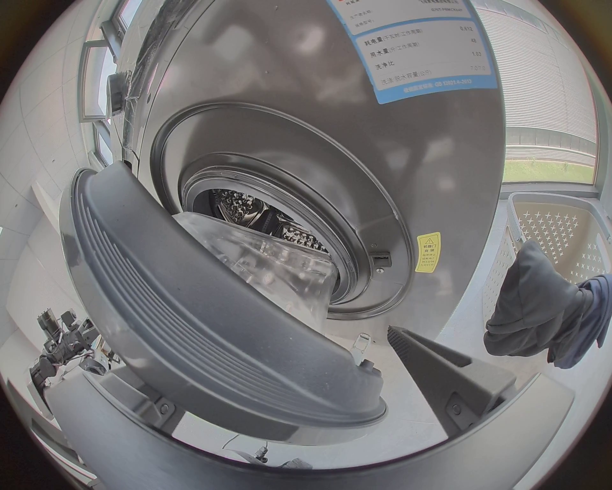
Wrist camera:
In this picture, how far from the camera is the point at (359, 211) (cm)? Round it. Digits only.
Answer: 13
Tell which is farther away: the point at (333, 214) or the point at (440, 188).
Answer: point at (333, 214)
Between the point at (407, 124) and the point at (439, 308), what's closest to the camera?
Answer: point at (407, 124)
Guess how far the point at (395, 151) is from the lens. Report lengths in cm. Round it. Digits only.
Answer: 8
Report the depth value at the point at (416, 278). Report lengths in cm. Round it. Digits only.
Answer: 16
